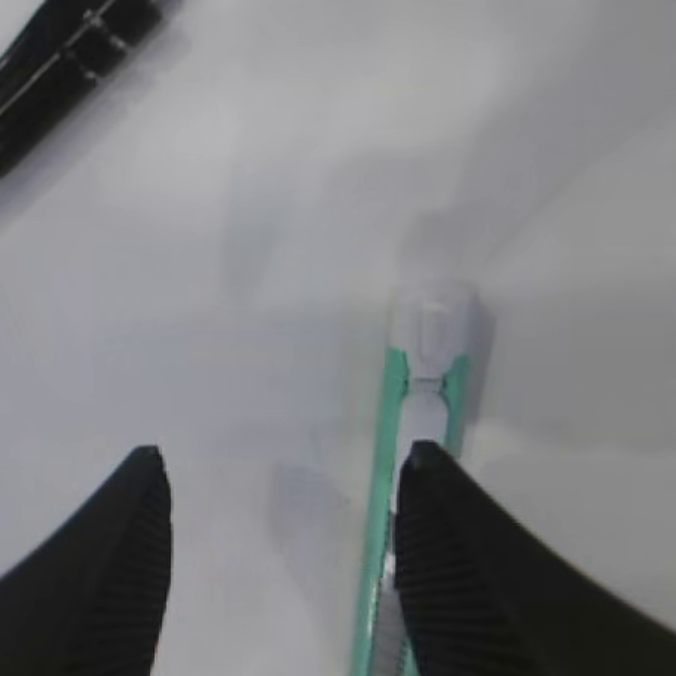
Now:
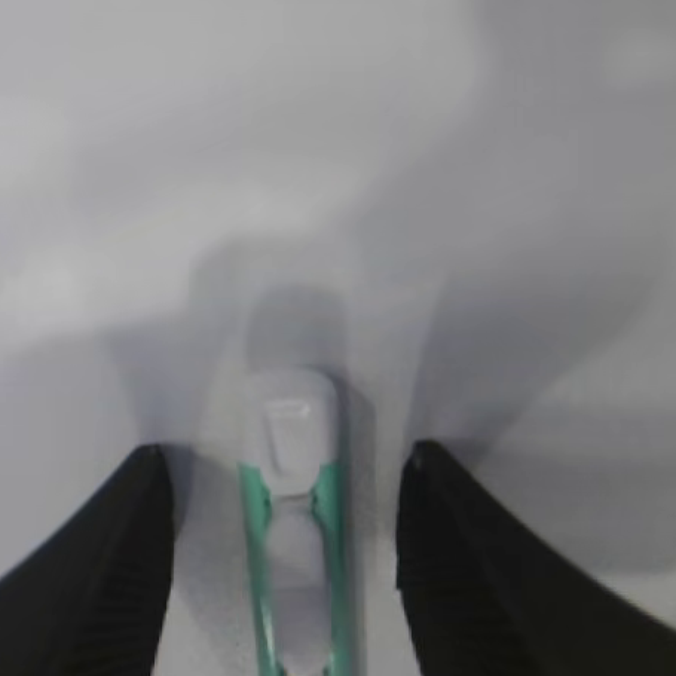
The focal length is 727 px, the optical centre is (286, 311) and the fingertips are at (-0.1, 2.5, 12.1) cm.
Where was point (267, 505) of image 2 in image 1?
[406, 383]
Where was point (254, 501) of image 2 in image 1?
[397, 379]
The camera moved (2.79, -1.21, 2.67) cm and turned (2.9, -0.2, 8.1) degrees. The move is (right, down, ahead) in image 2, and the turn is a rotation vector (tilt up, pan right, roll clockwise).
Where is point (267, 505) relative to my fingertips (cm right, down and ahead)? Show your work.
Match in image 1: (406, 383)
Lens distortion: small
Corrected for the turn = (406, 383) rotated by (-2.9, 0.2, -8.1) degrees = (421, 402)
Shift in x = 421 - 267 = 154 px
Pixels from centre = 421 - 286 = 135 px
Depth = (focal length × move right - pixels from centre × move ahead) / shift = (727 × 2.79 - 135 × 2.67) / 154 = (2028.33 - 360.45) / 154 = 1667.88 / 154 = 10.8 cm
Right of the camera = (x - centre x) × depth / focal length = (267 - 286) × 10.8 / 727 = -0.3 cm
Down from the camera = (y - centre y) × depth / focal length = (505 - 311) × 10.8 / 727 = 2.9 cm
Offset = (right, down, depth) - fingertips = (-0.3, 2.9, 10.8) - (-0.1, 2.5, 12.1) = (-0.2, 0.4, -1.3) cm
Between the fingers? yes
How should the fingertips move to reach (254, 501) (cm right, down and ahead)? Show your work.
Match in image 1: (397, 379)
Lens distortion: small
Corrected for the turn = (397, 379) rotated by (-2.9, 0.2, -8.1) degrees = (411, 400)
Shift in x = 411 - 254 = 157 px
Pixels from centre = 411 - 286 = 125 px
Depth = (focal length × move right - pixels from centre × move ahead) / shift = (727 × 2.79 - 125 × 2.67) / 157 = (2028.33 - 333.75) / 157 = 1694.58 / 157 = 10.8 cm
Right of the camera = (x - centre x) × depth / focal length = (254 - 286) × 10.8 / 727 = -0.5 cm
Down from the camera = (y - centre y) × depth / focal length = (501 - 311) × 10.8 / 727 = 2.8 cm
Offset = (right, down, depth) - fingertips = (-0.5, 2.8, 10.8) - (-0.1, 2.5, 12.1) = (-0.4, 0.3, -1.3) cm
Between the fingers? yes
